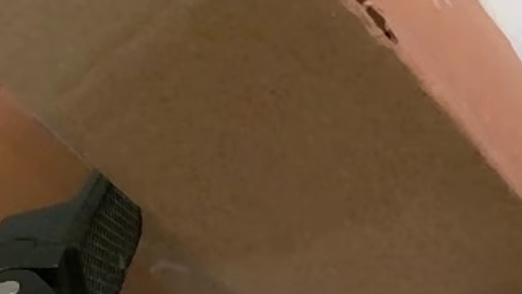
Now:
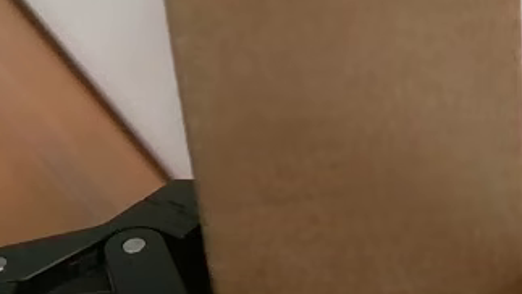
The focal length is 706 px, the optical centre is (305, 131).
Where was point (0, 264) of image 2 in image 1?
on the gripper
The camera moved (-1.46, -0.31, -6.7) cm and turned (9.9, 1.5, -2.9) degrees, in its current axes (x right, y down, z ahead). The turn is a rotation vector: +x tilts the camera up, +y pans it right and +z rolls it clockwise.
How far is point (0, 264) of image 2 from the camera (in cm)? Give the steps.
Match in image 1: it moves with the camera, so can't triangulate
Depth by eye ≈ 11.8 cm
